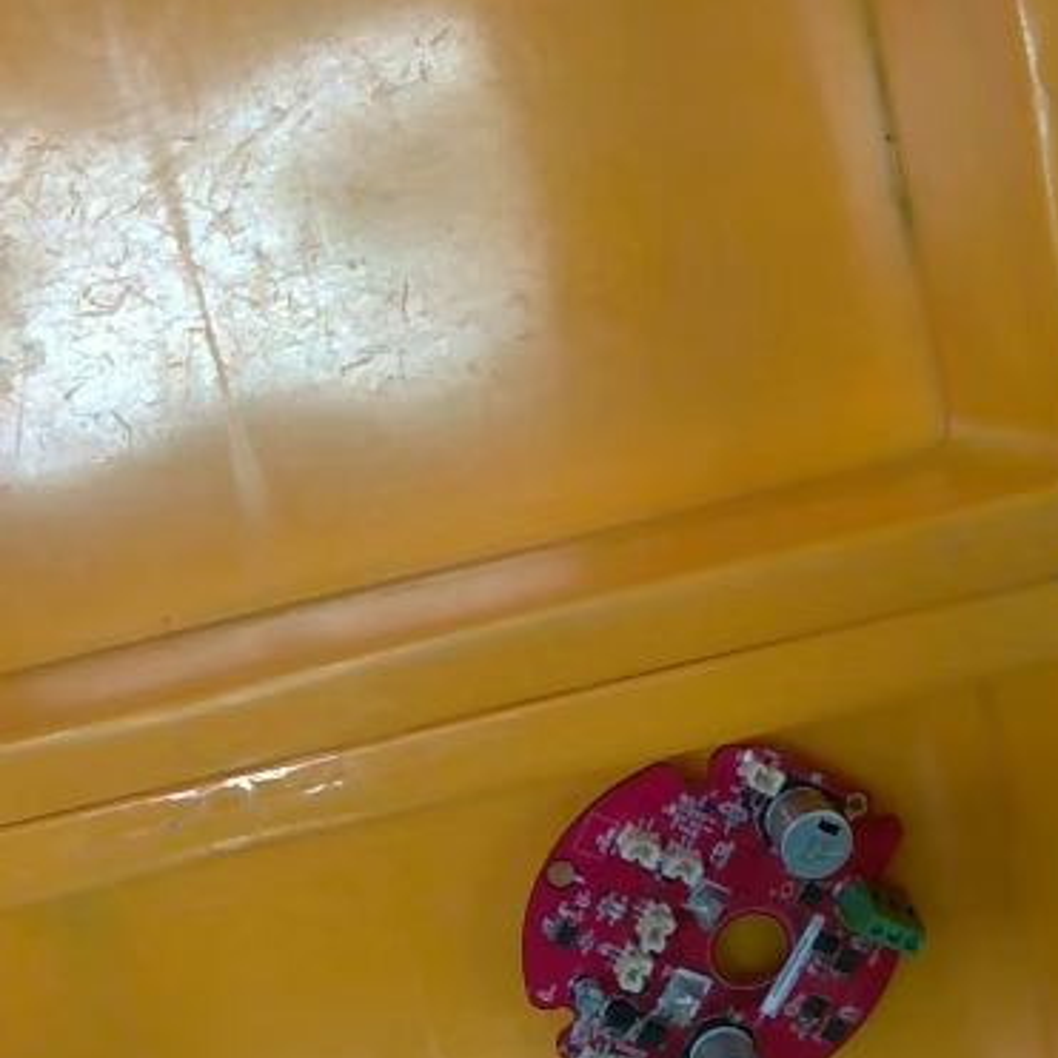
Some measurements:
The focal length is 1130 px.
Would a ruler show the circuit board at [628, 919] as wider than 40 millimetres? yep
